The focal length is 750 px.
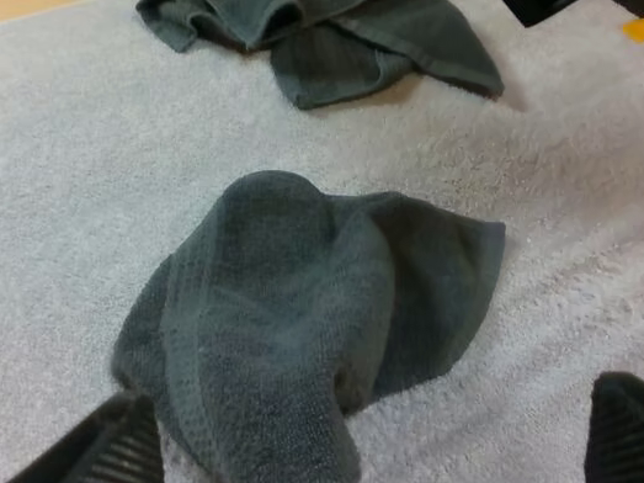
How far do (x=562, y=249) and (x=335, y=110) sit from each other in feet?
0.656

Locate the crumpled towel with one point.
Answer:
(304,335)

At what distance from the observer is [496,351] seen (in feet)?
1.469

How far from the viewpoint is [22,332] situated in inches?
17.10

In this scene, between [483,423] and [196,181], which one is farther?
[196,181]

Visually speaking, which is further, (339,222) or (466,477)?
(339,222)

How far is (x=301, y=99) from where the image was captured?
0.574m

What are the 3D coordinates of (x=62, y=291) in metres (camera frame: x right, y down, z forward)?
(-0.155, 0.030, 0.454)

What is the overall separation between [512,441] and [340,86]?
30.5 cm

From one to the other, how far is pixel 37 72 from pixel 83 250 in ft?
0.607

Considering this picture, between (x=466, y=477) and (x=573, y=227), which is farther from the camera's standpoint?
(x=573, y=227)

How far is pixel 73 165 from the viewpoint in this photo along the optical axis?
52.3 centimetres

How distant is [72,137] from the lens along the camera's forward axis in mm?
540

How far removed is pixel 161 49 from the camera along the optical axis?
0.612 metres

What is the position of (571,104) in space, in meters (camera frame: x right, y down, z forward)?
(0.204, -0.112, 0.610)

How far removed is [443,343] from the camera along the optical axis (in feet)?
1.455

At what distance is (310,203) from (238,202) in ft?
0.156

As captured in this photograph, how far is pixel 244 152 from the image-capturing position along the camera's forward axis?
54.3 centimetres
